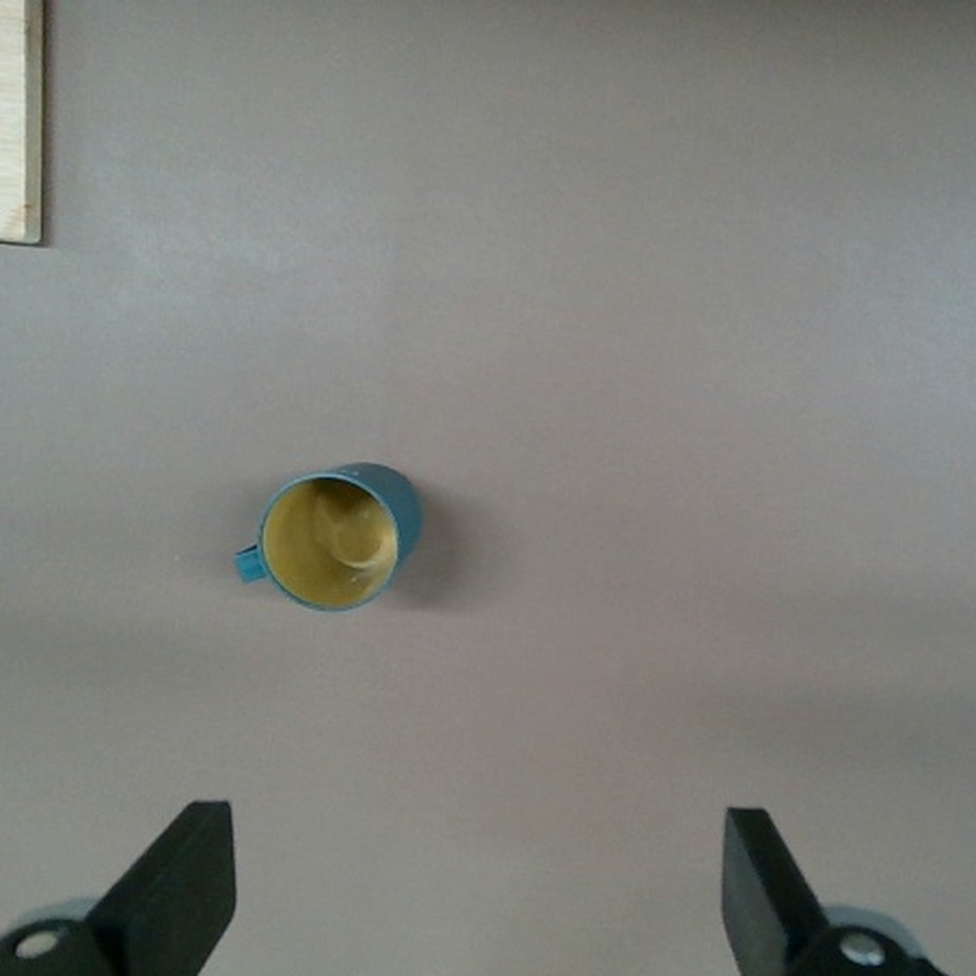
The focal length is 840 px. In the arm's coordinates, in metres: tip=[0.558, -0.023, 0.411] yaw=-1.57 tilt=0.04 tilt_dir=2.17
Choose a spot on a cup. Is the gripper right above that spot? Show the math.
Cup: at (342, 527)
Going straight down, the gripper lands at: (540, 524)
Offset right in the image ≈ -0.136 m
Offset up in the image ≈ -0.001 m
Image right, in the arm's axes = (cos(yaw), sin(yaw)) = (cos(-1.57), sin(-1.57)) = (0.001, -1.000)
Image up, in the arm's axes = (-sin(yaw), cos(yaw)) = (1.000, 0.001)
Move = offset right · image right + offset up · image up = -0.136 · (0.001, -1.000) + (-0.001) · (1.000, 0.001) = (-0.001, 0.136) m
New position = tip + move = (0.558, -0.023) + (-0.001, 0.136) = (0.557, 0.113) m
Length of the move = √((-0.001)² + 0.136²) = 0.136 m
Lined up (within 0.02 m)? 0.136 ≥ 0.02, so no
